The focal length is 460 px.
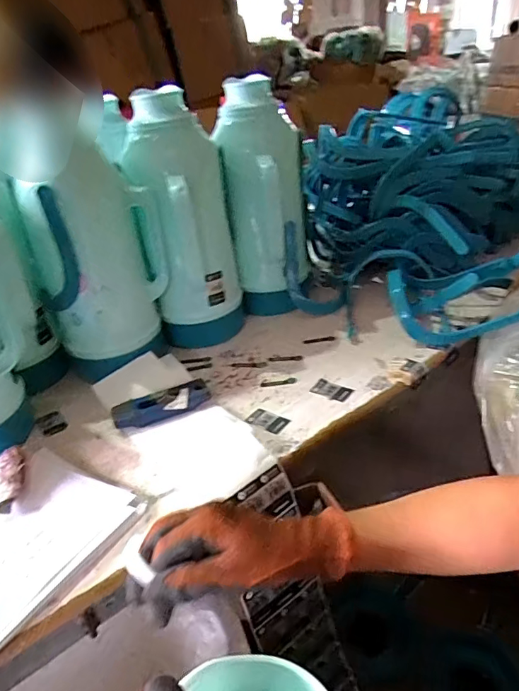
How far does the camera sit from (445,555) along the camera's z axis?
0.360m

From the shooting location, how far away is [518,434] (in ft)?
1.923

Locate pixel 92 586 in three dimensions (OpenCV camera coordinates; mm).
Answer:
(-153, 221, 423)

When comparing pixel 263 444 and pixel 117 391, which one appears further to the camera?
pixel 117 391

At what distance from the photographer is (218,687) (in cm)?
23.0

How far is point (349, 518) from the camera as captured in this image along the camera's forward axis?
36.2 cm

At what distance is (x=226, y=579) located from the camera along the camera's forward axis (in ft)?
1.041

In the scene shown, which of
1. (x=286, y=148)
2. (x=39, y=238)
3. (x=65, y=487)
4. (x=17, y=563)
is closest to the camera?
(x=17, y=563)

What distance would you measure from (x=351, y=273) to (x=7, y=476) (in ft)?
2.357

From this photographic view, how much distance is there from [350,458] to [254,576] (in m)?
1.169

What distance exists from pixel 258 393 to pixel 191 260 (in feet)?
0.764

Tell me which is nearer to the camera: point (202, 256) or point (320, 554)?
point (320, 554)

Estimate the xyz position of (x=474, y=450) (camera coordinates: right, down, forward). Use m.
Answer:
(0.647, 0.316, 1.386)

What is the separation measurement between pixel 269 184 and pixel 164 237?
0.194m

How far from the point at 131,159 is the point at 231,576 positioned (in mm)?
597

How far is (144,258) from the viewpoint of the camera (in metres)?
0.722

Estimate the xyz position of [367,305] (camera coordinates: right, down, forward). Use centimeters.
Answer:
(20.7, -7.7, 88.5)

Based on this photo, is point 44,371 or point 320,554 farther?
point 44,371

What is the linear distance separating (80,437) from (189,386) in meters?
0.161

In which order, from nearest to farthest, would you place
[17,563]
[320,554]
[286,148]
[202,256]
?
[320,554], [17,563], [202,256], [286,148]

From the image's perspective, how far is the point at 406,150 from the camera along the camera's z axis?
0.823 meters

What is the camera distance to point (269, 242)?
81.2 cm

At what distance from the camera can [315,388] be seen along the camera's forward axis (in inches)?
25.98
